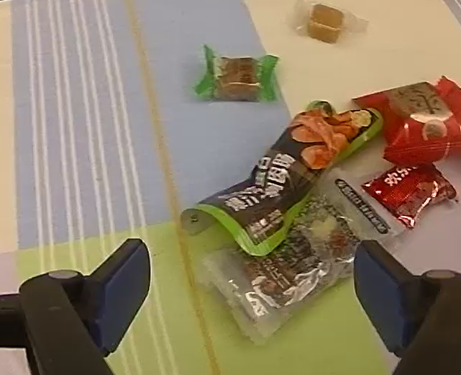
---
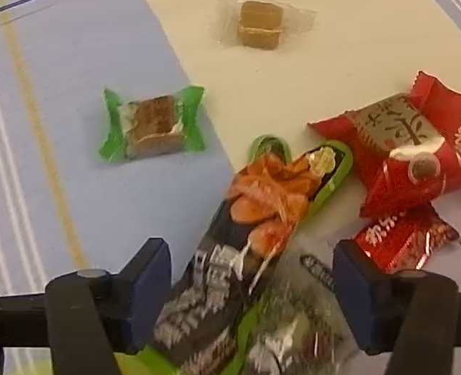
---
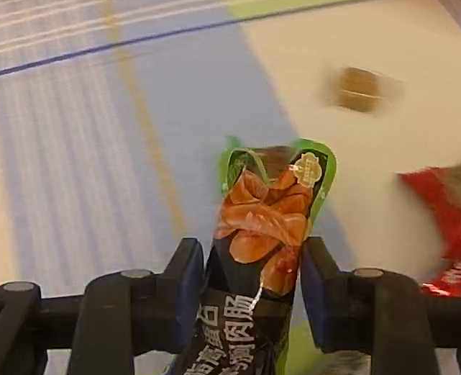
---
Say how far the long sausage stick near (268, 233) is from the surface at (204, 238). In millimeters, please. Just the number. 91
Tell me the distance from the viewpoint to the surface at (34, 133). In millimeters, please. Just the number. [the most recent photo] 259
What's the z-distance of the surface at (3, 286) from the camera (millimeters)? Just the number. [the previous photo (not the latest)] 195
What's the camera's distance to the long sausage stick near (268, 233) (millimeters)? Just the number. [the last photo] 154
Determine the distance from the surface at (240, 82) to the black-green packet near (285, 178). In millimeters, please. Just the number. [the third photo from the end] 73
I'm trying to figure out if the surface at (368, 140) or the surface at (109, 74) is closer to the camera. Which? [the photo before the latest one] surface at (368, 140)
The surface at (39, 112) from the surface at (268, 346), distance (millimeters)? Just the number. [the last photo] 184
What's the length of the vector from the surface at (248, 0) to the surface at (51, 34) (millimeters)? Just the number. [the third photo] 122
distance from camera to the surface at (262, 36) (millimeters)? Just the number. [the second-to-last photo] 246
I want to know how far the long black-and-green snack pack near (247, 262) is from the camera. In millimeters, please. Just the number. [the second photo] 172
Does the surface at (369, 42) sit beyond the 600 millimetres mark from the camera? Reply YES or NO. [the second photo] NO.
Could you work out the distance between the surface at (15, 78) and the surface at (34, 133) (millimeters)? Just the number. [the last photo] 40
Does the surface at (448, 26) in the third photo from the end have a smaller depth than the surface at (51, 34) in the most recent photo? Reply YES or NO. NO.
